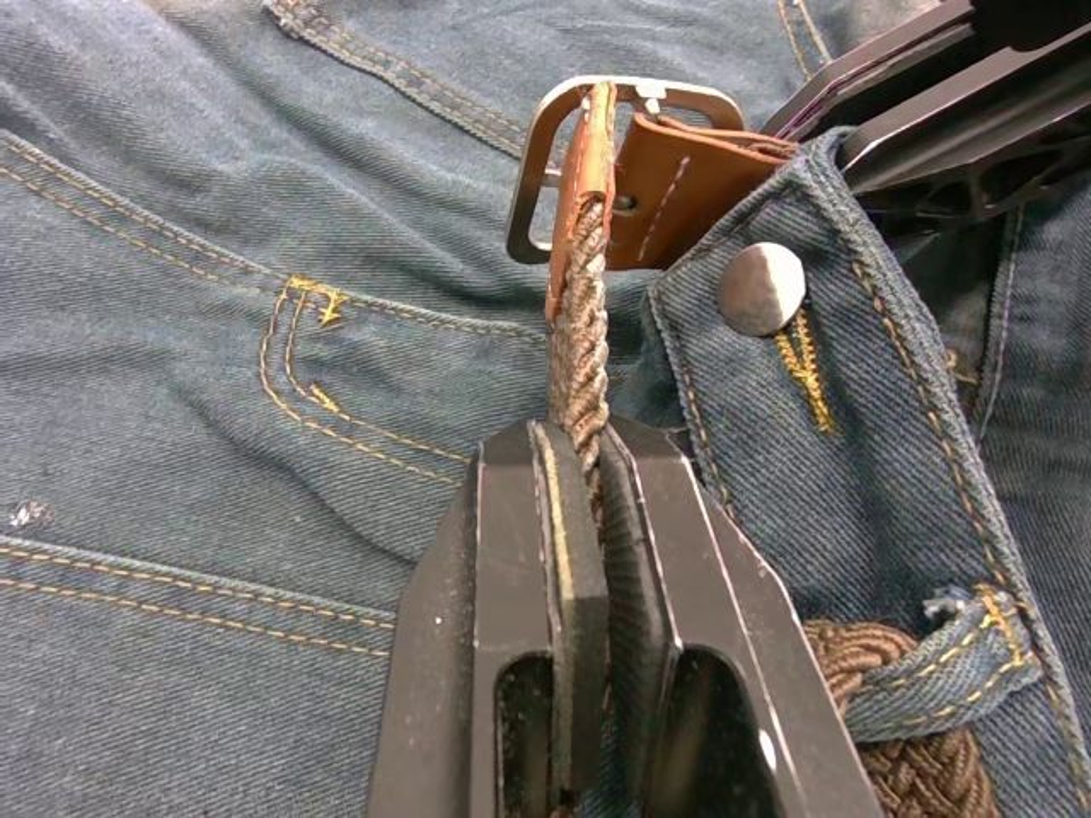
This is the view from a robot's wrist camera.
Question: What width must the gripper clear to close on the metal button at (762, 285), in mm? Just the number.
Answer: 16

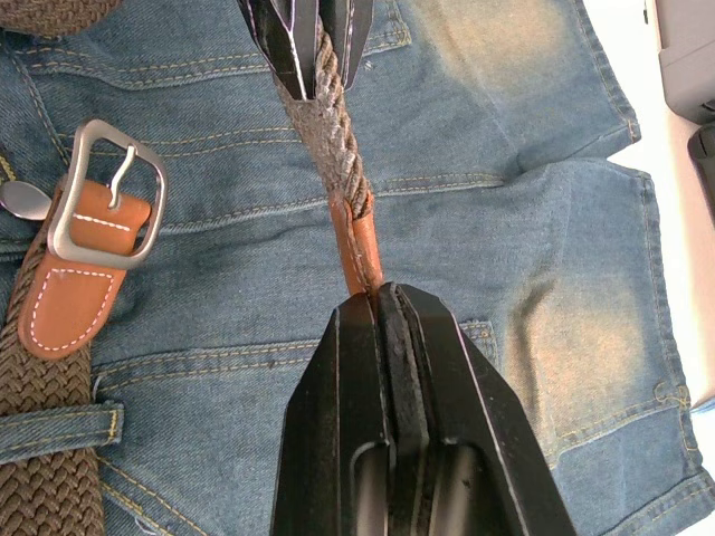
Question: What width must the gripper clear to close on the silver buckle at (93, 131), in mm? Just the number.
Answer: 38

